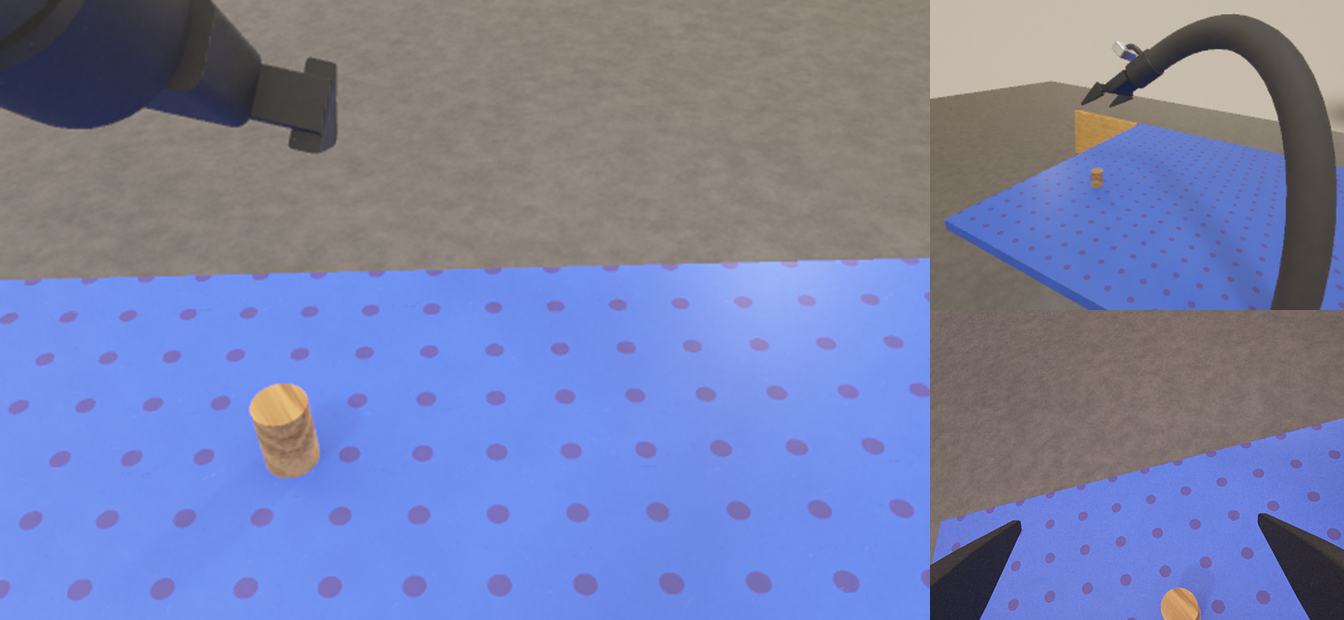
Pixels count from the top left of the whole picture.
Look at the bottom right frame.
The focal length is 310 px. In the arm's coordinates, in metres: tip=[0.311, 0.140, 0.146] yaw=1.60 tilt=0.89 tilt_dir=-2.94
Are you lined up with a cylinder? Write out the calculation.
Cylinder: at (1179, 606)
Spot straight below the gripper: (1182, 597)
Gap right in the picture ≈ -0.002 m
Gap up in the picture ≈ -0.008 m
Picture right, in the arm's axes = (cos(yaw), sin(yaw)) = (cos(1.60), sin(1.60)) = (-0.029, 1.000)
Picture up, in the arm's axes = (-sin(yaw), cos(yaw)) = (-1.000, -0.029)
Move = gap right * picture right + gap up * picture up = -0.002 * (-0.029, 1.000) + (-0.008) * (-1.000, -0.029) = (0.008, -0.002) m
New position = tip + move = (0.311, 0.140) + (0.008, -0.002) = (0.319, 0.138) m
Distance to move = sqrt(0.008^2 + (-0.002)^2) = 0.008 m
Lined up (within 0.02 m)? 0.008 < 0.02, so yes
